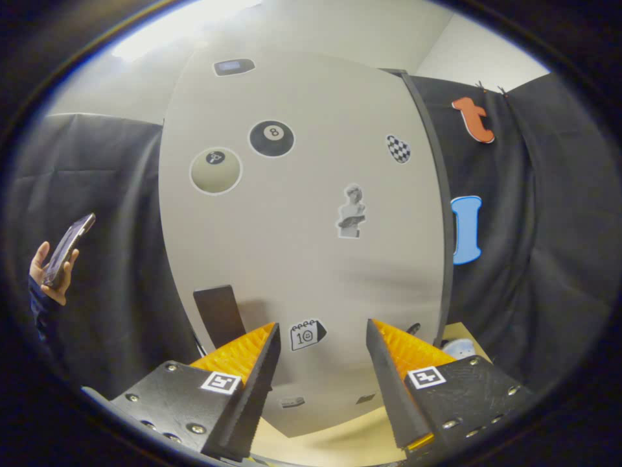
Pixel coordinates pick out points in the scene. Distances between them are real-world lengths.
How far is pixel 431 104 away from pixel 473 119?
0.250m

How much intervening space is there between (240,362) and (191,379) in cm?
3.2

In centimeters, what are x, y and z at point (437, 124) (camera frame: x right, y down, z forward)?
(57.7, -59.8, 73.5)

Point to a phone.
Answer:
(69,248)

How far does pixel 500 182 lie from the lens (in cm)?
69.6

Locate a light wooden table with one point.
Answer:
(318, 444)

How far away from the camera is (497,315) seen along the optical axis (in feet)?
2.470

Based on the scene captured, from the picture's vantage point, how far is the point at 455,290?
0.810 m

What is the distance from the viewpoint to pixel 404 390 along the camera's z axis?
0.057 m

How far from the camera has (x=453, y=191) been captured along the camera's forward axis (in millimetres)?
762

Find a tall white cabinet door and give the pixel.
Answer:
(305,246)

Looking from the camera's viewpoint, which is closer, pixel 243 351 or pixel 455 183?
pixel 243 351

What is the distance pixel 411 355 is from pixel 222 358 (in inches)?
4.00

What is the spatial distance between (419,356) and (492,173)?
1103mm

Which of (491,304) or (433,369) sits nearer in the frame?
(433,369)

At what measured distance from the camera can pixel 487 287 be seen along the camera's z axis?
76.5 centimetres

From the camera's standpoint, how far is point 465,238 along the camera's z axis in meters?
0.766

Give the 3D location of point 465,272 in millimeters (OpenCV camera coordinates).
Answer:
(724, 205, 792)

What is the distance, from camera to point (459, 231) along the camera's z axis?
0.768 meters
